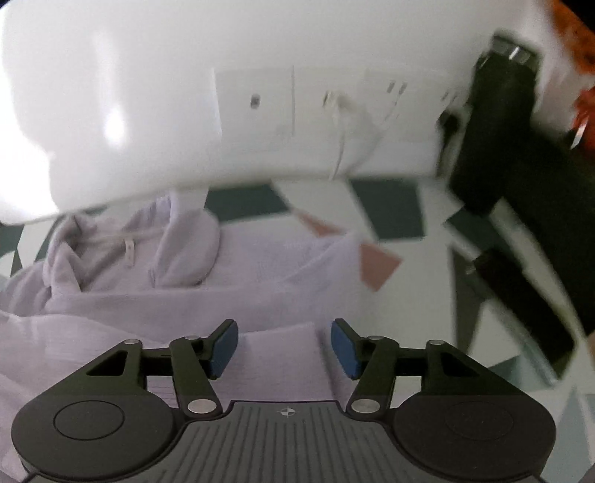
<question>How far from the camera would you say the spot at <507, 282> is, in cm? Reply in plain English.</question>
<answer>It's about 22.6 centimetres away.</answer>
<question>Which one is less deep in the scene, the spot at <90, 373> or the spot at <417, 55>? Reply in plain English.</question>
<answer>the spot at <90, 373></answer>
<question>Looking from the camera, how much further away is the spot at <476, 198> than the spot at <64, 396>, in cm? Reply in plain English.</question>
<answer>The spot at <476, 198> sits 24.9 centimetres further back.</answer>
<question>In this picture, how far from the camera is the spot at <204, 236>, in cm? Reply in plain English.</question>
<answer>Maybe 26.4 centimetres.</answer>
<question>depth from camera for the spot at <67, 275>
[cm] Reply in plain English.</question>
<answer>It's 21.1 centimetres away.</answer>
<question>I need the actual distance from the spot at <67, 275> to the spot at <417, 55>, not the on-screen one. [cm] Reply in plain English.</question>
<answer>That's roughly 44.7 centimetres.</answer>
